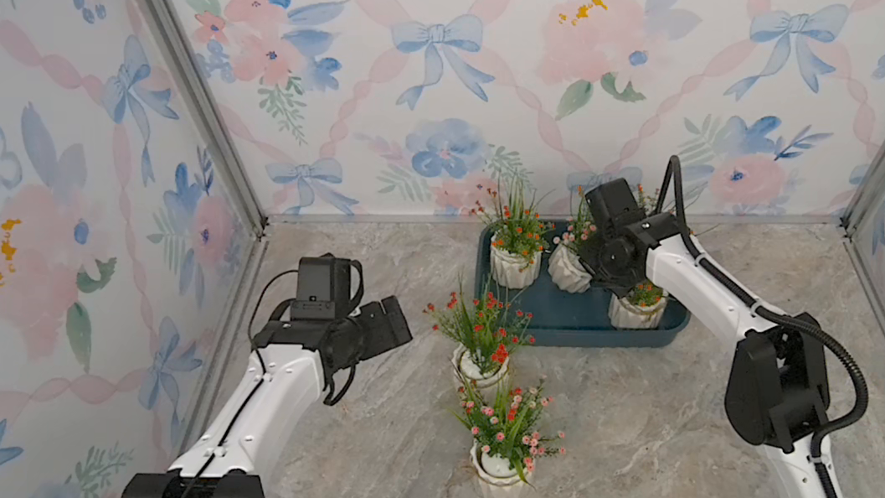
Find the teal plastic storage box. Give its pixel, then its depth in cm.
(547, 270), 109.6 cm
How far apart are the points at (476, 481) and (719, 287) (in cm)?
40.8
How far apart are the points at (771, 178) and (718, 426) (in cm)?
51.5
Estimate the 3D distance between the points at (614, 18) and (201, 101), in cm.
67.9
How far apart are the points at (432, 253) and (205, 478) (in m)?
0.756
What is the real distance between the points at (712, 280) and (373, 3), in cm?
65.1
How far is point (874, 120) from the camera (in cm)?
109.7
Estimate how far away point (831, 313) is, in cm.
109.9
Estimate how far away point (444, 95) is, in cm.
106.2
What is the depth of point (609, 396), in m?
0.998
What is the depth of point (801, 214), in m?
1.265
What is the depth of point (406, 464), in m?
0.923
